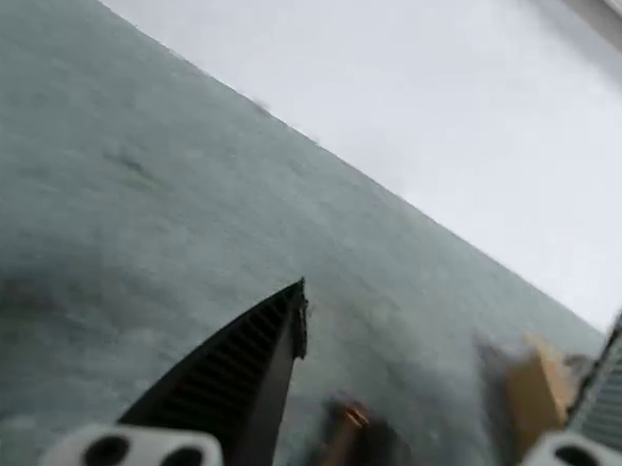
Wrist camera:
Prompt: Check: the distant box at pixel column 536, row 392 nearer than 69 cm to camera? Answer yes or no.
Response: yes

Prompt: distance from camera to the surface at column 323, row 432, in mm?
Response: 241

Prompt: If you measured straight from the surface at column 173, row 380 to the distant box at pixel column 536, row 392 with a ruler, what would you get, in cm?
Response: 31.2

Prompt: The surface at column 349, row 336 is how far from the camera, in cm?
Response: 30.0

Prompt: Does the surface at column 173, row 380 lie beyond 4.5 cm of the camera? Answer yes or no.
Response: yes

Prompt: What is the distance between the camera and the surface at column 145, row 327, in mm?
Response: 225

